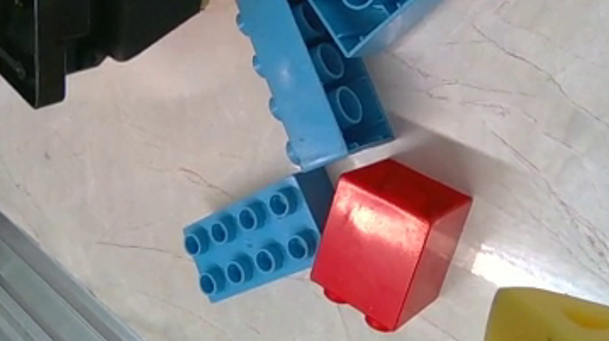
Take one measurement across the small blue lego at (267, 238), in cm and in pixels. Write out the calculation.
True span ~ 3.1 cm
Edges: (250, 195), (283, 277)
Span in the image = sqrt((283 - 250)**2 + (277 - 195)**2) = 88 px
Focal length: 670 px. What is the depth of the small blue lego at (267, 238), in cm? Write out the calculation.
Distance = focal length * true span / span in the image = 670 * 3.1 / 88 = 23.6 cm
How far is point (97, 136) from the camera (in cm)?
33.3
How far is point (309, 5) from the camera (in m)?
0.226
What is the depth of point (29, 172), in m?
0.376
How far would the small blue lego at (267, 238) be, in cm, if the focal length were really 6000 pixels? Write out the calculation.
Distance = focal length * true span / span in the image = 6000 * 3.1 / 88 = 211.4 cm
